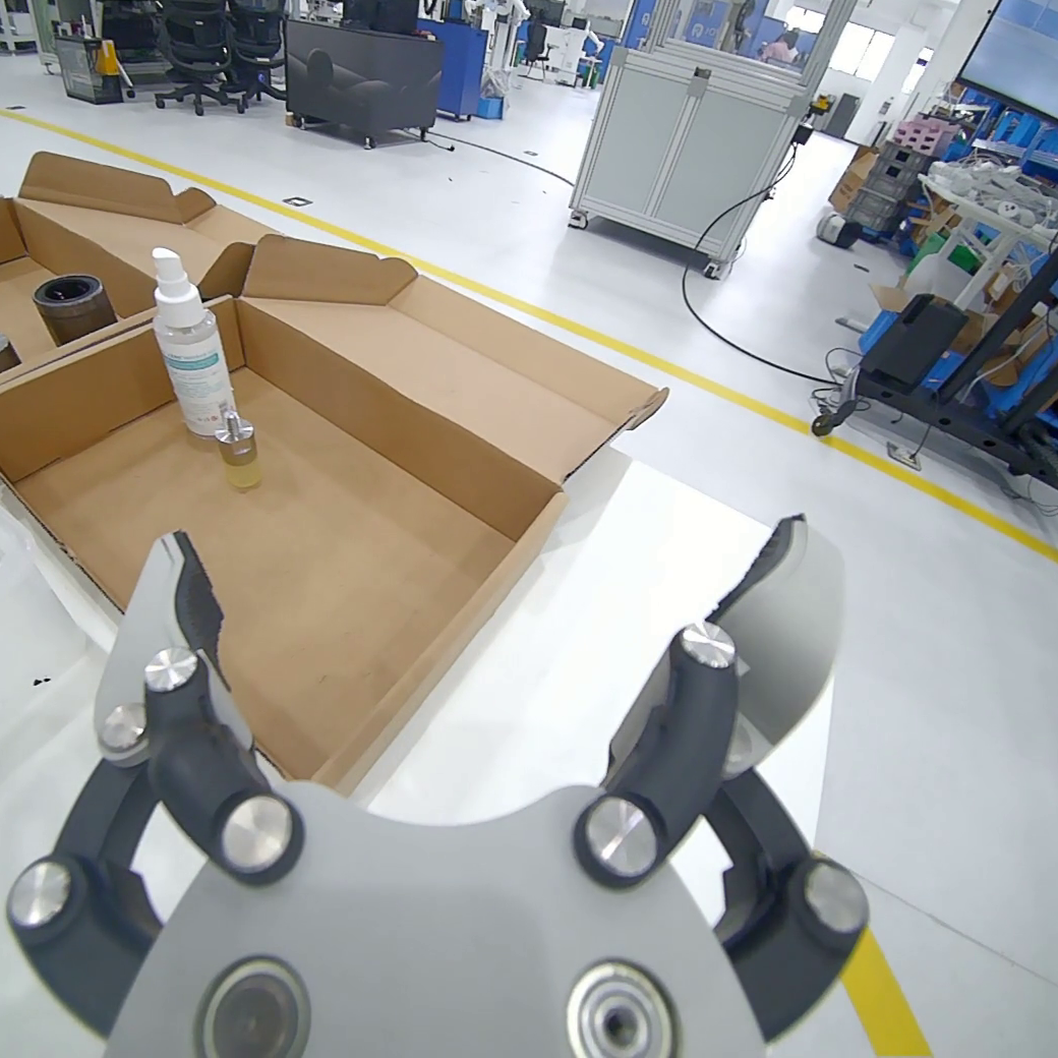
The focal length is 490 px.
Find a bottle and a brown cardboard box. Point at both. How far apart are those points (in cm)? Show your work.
Bottle: at (186, 332), depth ≈ 31.9 cm
Brown cardboard box: at (421, 429), depth ≈ 36.4 cm
Gap across the image ≈ 16.3 cm
Depth gap = 36.4 − 31.9 = 4.5 cm
Distance = √(gap across the image² + depth gap²) = √(16.3² + 4.5²) = 16.9 cm
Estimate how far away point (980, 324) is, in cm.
167.6
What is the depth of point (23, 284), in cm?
48.9
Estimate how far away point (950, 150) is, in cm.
318.4
